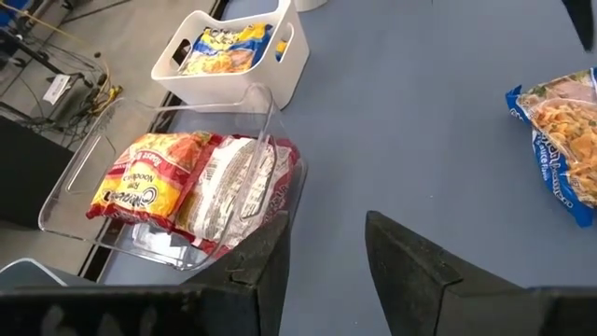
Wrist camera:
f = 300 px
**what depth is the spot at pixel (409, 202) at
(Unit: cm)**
27.4 centimetres

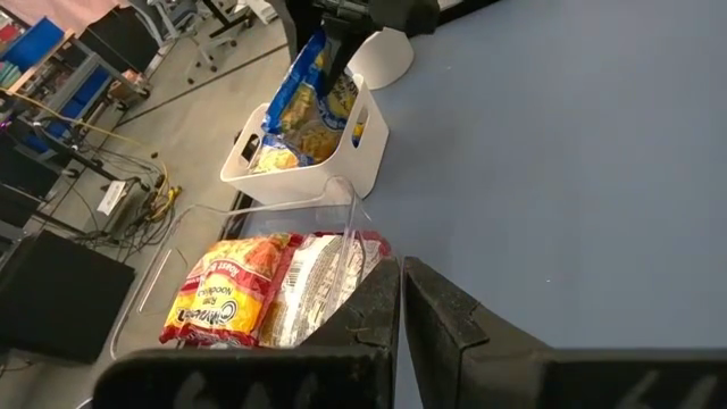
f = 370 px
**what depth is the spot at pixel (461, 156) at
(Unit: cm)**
39.4 centimetres

